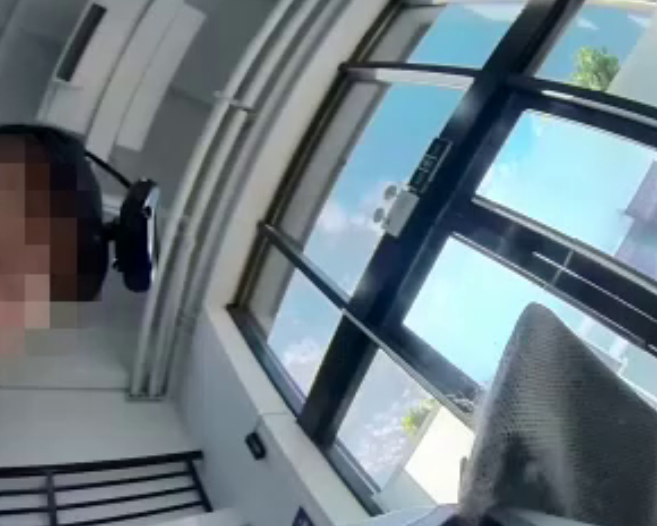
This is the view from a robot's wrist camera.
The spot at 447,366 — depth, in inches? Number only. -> 61.6
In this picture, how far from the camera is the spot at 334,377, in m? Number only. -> 2.044
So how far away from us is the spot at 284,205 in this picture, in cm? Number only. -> 329.0
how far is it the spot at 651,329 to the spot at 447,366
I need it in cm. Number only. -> 97.2
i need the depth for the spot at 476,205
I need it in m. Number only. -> 1.640
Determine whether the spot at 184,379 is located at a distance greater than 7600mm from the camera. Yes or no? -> No.
